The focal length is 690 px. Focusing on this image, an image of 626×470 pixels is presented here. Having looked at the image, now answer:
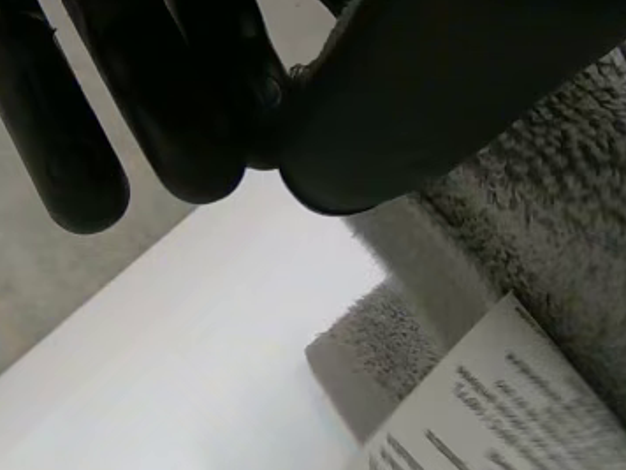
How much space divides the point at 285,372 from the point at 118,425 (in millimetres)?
131

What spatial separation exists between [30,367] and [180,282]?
167 mm

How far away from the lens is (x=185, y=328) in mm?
485

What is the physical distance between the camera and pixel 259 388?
381 millimetres

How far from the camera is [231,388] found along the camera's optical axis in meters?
0.397

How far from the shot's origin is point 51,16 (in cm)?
56.9

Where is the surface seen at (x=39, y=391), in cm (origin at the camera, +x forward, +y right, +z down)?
(54.6, -21.9, 12.5)

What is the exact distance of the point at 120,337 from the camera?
0.536 meters

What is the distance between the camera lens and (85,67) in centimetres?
58.8

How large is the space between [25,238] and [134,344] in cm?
17.2

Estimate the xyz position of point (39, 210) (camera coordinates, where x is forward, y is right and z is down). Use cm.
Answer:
(60.3, -24.4, -2.2)

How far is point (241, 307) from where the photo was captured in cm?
46.3

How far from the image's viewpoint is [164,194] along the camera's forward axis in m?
0.640

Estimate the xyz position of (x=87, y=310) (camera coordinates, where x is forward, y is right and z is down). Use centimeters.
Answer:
(61.6, -20.4, 6.8)

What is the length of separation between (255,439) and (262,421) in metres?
0.011

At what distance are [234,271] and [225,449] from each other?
0.571 feet

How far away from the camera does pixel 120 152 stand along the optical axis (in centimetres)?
61.5
